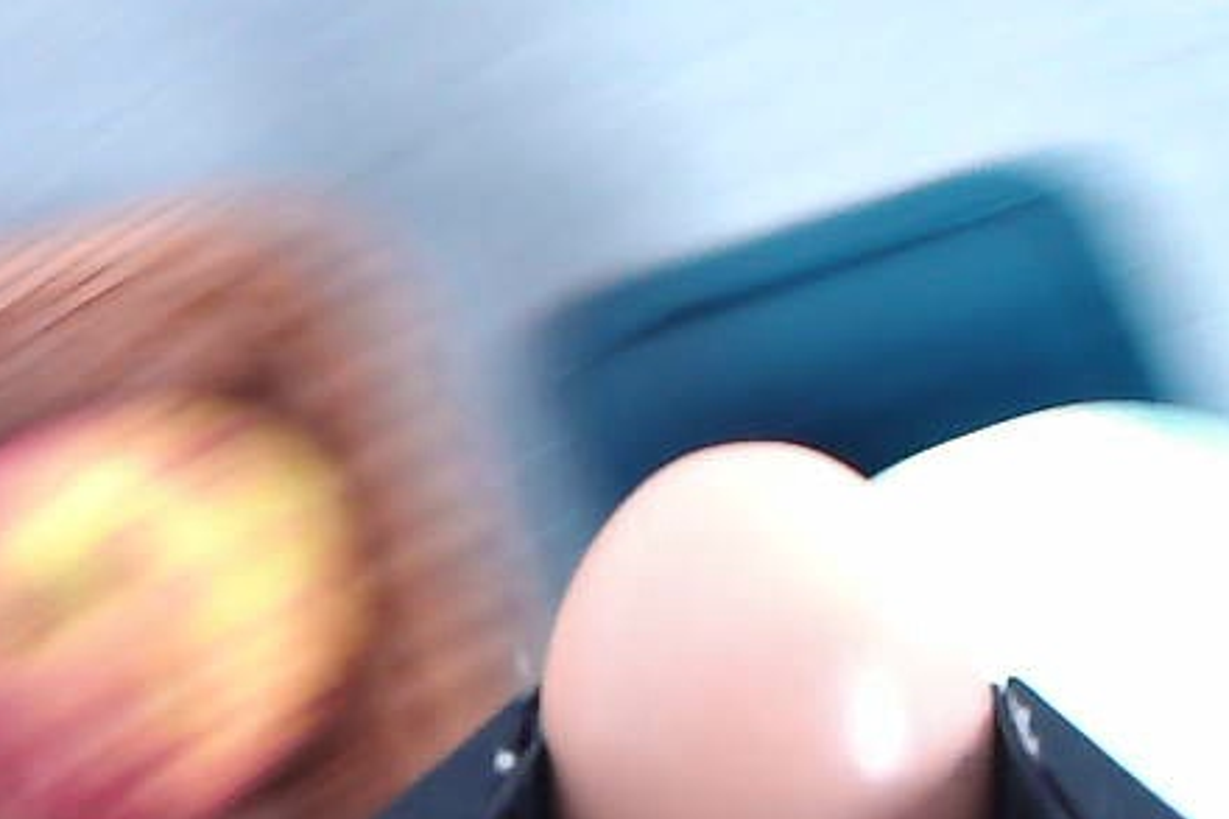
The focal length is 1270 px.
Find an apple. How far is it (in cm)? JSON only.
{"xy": [113, 616], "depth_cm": 20.4}
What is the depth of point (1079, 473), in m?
0.28
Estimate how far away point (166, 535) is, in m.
0.22
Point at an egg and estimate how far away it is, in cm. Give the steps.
Location: (769, 719)
Edge pixels: (554, 764), (990, 764)
Size in the image = 990 - 554 = 436 px
Actual size ≈ 3.8 cm
Distance from the camera = focal length · actual size / size in the image = 1270 · 3.8 / 436 = 11.1 cm
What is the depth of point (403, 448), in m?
0.25
